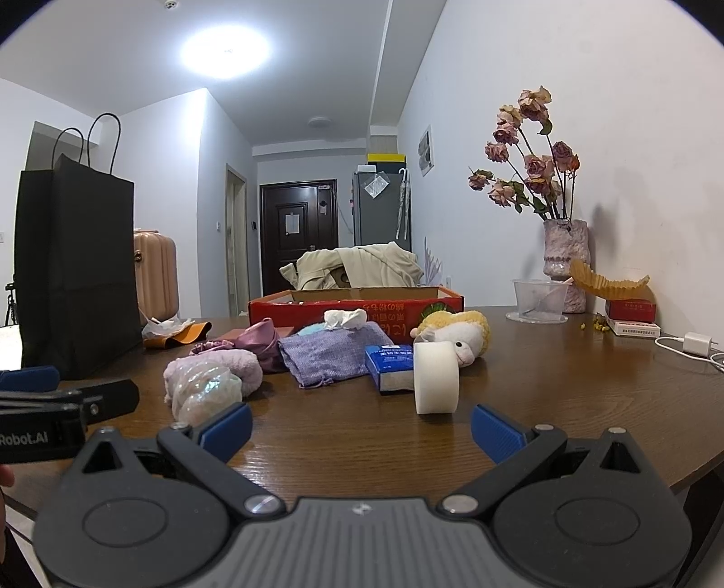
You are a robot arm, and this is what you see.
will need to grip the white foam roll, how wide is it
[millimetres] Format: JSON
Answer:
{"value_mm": 34}
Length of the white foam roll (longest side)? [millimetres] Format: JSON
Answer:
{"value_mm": 55}
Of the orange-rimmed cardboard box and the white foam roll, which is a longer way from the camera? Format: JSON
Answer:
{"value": "orange-rimmed cardboard box"}
